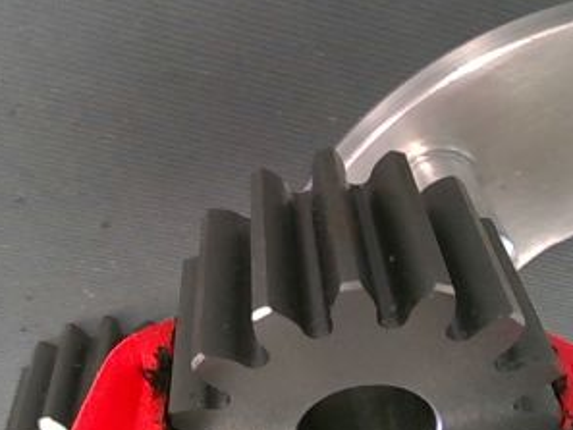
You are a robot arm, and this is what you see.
Question: How far from the camera would you say the spot at pixel <163, 346> is?
Options: 0.085 meters | 0.039 meters
Answer: 0.085 meters

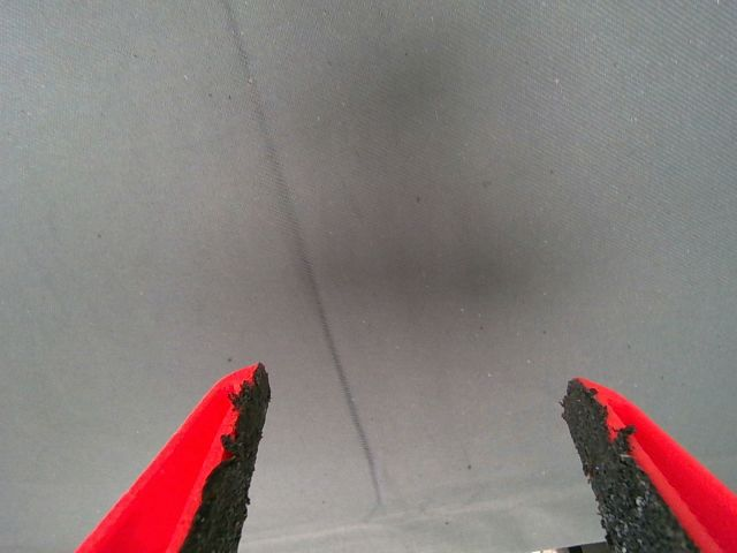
Question: How far from the camera would you say the spot at pixel <103, 47> is?
Options: 0.135 meters | 0.013 meters | 0.029 meters | 0.063 meters
Answer: 0.135 meters

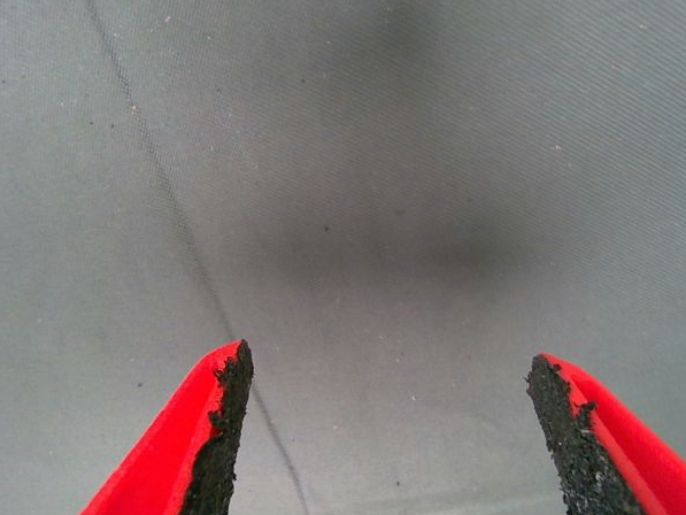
Question: How far from the camera would you say the spot at pixel <117, 432> is?
Options: 0.042 meters | 0.418 meters | 0.091 meters | 0.195 meters
Answer: 0.195 meters

